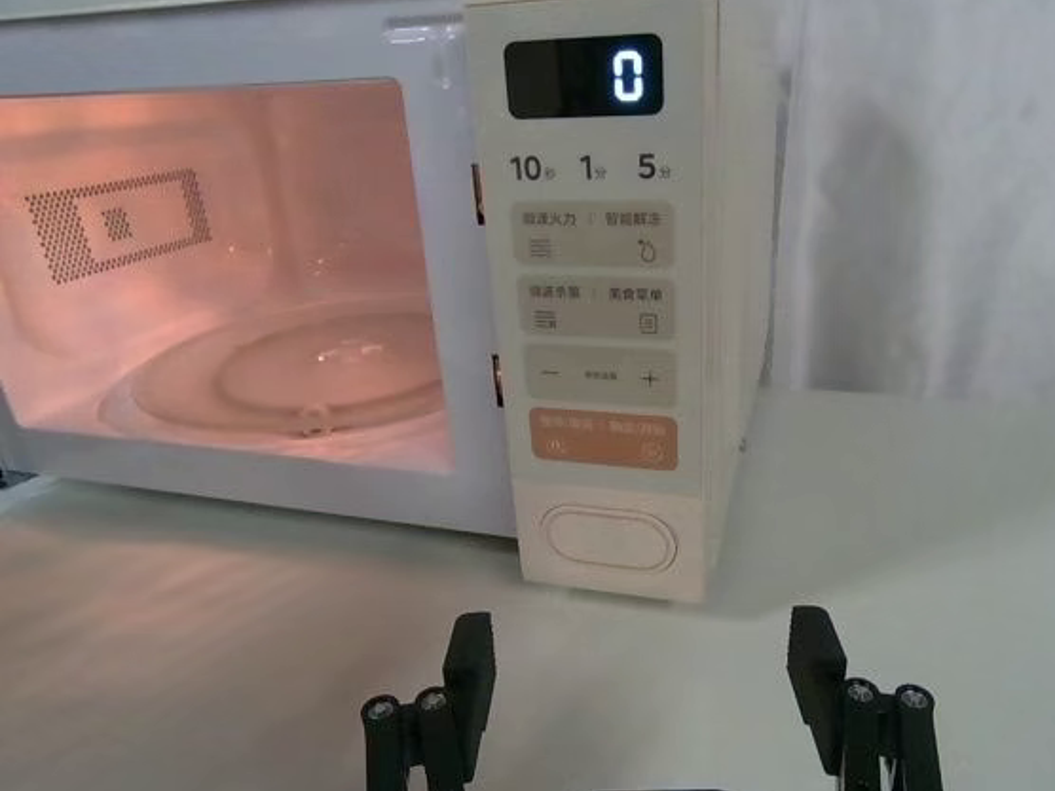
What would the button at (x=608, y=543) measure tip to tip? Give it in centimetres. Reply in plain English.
The object referred to as the button at (x=608, y=543) is roughly 5.6 cm long.
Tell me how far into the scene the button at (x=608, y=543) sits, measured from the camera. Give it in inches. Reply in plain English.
The button at (x=608, y=543) lies at roughly 12.2 in from the camera.
